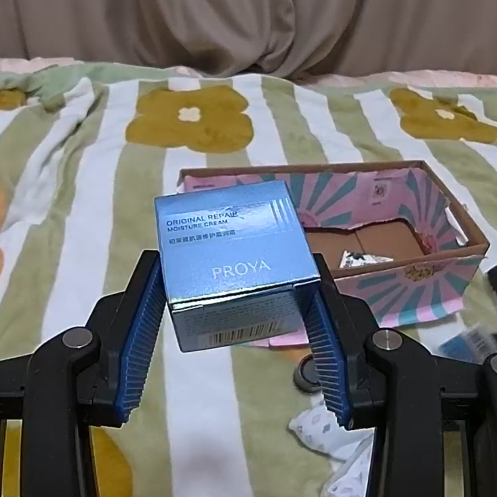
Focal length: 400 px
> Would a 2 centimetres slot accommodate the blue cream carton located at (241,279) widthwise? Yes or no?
No.
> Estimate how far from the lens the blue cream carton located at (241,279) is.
10.8 centimetres.
